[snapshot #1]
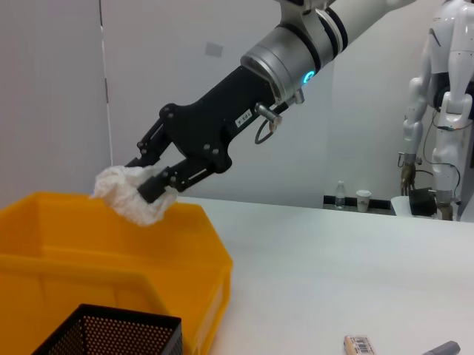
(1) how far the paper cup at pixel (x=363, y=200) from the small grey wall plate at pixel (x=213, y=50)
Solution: 222.5 cm
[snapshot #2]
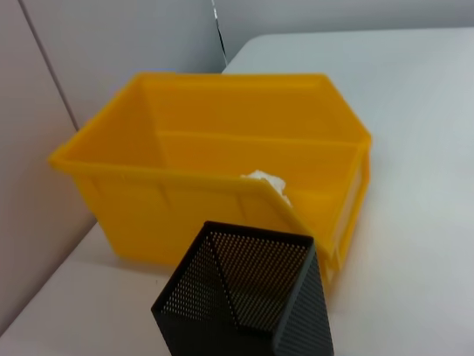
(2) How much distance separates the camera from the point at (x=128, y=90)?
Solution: 48.2 cm
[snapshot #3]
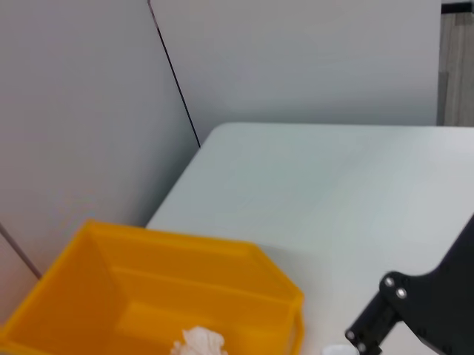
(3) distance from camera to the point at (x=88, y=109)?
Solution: 54.6 cm
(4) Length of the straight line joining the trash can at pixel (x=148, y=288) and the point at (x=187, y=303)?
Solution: 4.5 cm
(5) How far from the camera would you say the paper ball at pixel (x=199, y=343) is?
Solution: 39.9 cm
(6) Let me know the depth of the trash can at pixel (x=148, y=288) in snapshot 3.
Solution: 47.4 cm
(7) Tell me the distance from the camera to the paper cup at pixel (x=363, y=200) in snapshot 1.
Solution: 279.8 cm
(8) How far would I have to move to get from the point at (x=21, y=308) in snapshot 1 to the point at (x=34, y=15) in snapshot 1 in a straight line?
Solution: 38.5 cm
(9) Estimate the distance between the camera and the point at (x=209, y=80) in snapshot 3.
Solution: 73.8 cm
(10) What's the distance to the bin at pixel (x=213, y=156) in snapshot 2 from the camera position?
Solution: 51.4 cm
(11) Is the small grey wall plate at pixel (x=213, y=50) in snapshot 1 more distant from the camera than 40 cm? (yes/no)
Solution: yes
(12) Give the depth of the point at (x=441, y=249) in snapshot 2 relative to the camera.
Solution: 41.8 cm
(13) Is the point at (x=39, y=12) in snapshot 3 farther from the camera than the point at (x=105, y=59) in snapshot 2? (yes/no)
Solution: no
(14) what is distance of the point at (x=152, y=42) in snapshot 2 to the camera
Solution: 64.9 cm
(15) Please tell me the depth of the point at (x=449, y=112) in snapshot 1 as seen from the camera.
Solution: 170.0 cm
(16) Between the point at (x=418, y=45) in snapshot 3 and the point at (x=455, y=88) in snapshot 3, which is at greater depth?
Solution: the point at (x=455, y=88) in snapshot 3
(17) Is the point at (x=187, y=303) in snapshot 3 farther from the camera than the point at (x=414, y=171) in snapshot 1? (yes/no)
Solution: no
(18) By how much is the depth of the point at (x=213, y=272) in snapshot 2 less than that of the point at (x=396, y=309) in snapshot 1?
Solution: 14.2 cm
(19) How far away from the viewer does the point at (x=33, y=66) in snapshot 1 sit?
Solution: 57.7 cm
